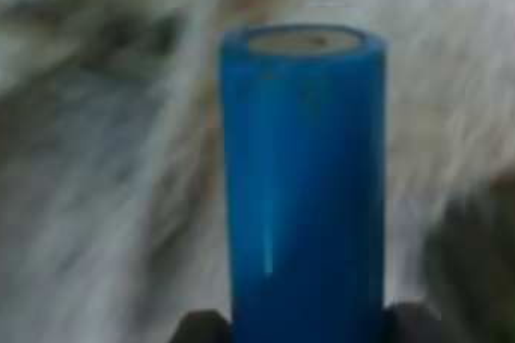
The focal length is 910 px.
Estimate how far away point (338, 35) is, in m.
0.086
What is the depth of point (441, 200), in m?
0.166
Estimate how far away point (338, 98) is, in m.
0.079
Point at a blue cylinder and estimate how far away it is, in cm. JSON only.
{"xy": [303, 86], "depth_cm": 7.8}
